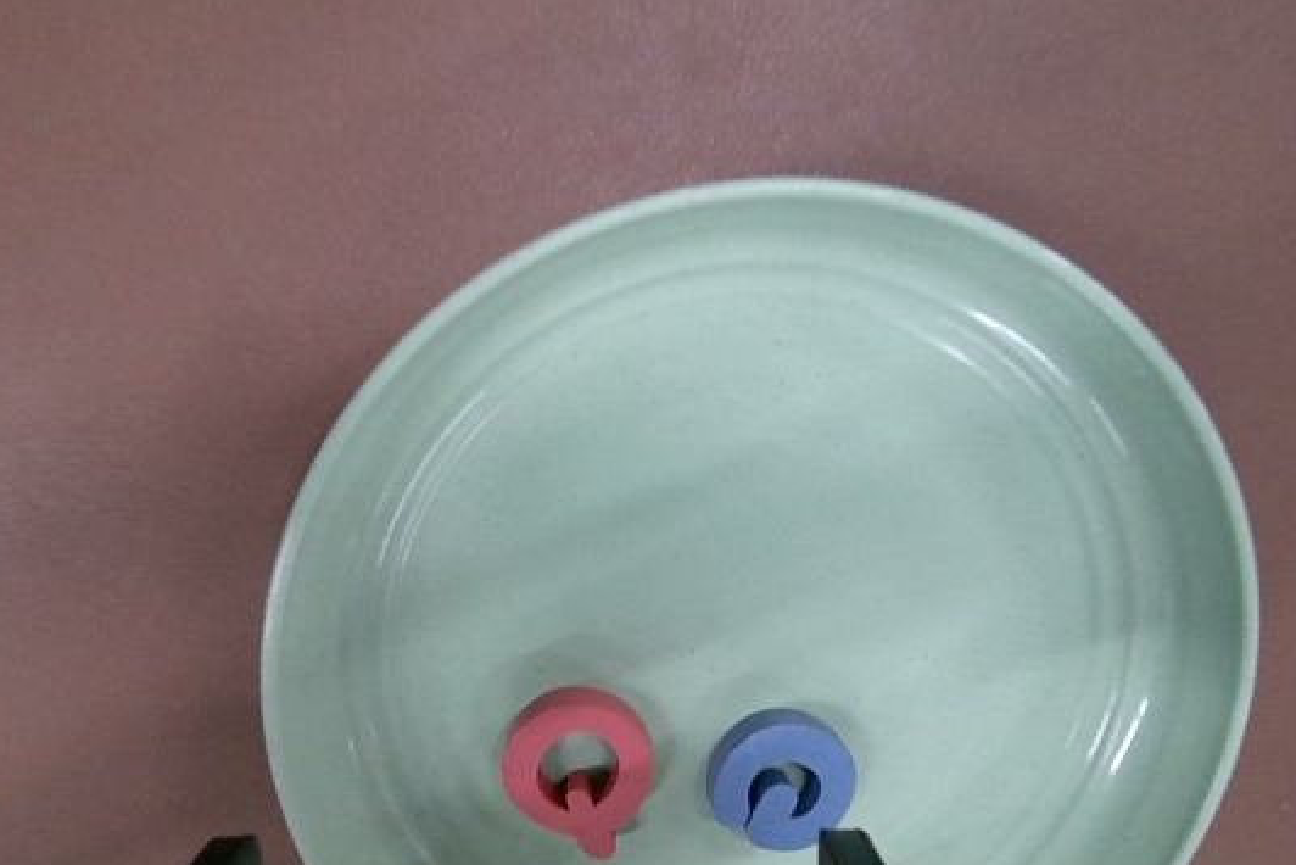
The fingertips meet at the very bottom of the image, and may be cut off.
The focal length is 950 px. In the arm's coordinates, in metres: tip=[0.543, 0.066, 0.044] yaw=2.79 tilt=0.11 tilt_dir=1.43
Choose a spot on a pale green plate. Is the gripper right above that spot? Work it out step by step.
Pale green plate: at (817, 447)
Spot straight below the gripper: (545, 738)
Gap right in the picture: about 0.058 m
Gap up in the picture: about 0.062 m
Picture right, in the arm's axes = (cos(yaw), sin(yaw)) = (cos(2.79), sin(2.79)) = (-0.939, 0.344)
Picture up, in the arm's axes = (-sin(yaw), cos(yaw)) = (-0.344, -0.939)
Move = gap right * picture right + gap up * picture up = 0.058 * (-0.939, 0.344) + 0.062 * (-0.344, -0.939) = (-0.076, -0.038) m
New position = tip + move = (0.543, 0.066) + (-0.076, -0.038) = (0.467, 0.028) m
Distance to move = sqrt((-0.076)^2 + (-0.038)^2) = 0.085 m
Lined up (within 0.02 m)? 0.085 >= 0.02, so no
